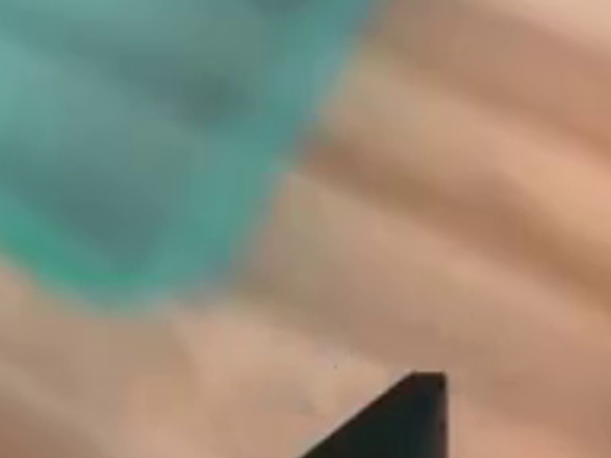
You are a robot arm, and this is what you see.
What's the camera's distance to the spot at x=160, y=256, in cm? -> In camera coordinates, the spot at x=160, y=256 has a depth of 33.4 centimeters.
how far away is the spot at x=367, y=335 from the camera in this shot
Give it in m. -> The estimated depth of the spot at x=367, y=335 from the camera is 0.318 meters.
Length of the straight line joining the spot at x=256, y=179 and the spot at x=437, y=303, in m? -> The spot at x=437, y=303 lies at a distance from the spot at x=256, y=179 of about 0.066 meters.
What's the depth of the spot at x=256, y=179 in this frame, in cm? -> Looking through the camera, the spot at x=256, y=179 is about 31.3 centimeters away.
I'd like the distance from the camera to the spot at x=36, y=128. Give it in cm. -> Measured from the camera, the spot at x=36, y=128 is 35.0 centimeters away.
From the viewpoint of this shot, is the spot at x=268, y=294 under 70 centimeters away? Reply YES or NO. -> YES
